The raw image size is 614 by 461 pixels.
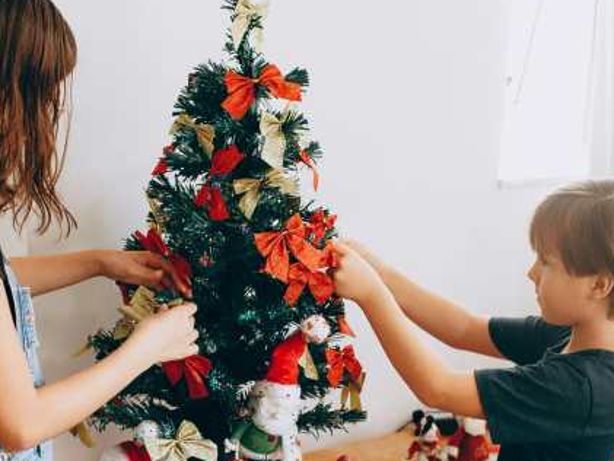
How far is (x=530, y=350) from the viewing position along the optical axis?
2.01m

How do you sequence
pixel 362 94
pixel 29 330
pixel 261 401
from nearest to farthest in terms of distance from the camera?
pixel 29 330
pixel 261 401
pixel 362 94

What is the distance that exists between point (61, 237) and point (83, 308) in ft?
0.46

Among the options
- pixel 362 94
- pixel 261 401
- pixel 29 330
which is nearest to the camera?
pixel 29 330

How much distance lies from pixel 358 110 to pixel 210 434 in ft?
2.39

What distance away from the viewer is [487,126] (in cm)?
263

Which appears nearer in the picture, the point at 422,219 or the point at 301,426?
the point at 301,426

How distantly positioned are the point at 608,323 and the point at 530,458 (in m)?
0.23

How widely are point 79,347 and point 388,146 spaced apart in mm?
726

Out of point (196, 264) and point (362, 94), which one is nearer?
point (196, 264)

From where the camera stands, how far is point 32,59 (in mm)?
1537

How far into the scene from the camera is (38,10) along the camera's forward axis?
154 centimetres

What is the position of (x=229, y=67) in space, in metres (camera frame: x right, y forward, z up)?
(-0.12, 1.98, 0.25)

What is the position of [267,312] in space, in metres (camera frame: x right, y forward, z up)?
(-0.06, 1.94, -0.13)

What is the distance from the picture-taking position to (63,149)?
2129 millimetres

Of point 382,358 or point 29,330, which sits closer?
point 29,330

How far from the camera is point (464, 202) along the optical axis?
264cm

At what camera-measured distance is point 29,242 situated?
2197mm

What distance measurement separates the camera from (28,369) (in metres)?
1.49

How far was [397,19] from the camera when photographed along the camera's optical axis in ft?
8.07

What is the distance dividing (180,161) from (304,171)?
0.50m

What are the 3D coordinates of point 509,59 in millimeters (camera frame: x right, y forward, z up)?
(433, 2780, 365)

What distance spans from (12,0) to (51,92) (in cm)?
12
